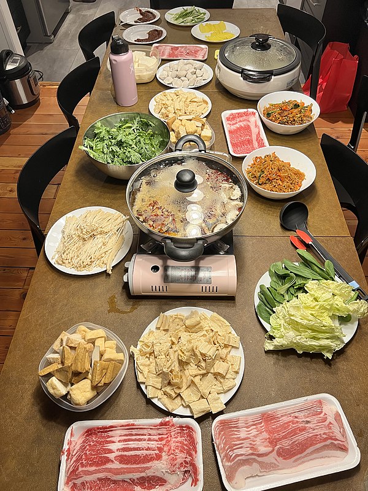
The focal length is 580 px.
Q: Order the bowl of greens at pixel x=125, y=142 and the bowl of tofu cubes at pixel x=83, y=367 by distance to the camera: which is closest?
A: bowl of tofu cubes
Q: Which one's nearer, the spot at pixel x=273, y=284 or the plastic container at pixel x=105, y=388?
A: plastic container at pixel x=105, y=388
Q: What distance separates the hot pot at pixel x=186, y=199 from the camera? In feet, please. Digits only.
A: 4.3
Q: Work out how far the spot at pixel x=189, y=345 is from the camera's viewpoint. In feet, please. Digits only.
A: 3.9
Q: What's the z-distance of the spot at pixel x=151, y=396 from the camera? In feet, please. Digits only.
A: 3.8
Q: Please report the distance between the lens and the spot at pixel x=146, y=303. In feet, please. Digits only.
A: 4.4
